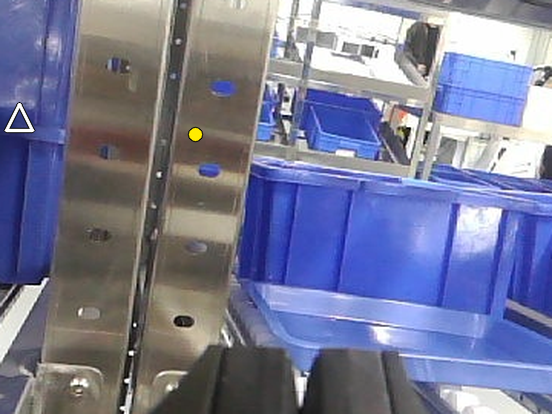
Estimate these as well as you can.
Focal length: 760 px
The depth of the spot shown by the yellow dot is forty-three centimetres.
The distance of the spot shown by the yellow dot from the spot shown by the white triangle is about forty-two centimetres.
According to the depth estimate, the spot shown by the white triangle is seventy-eight centimetres from the camera.
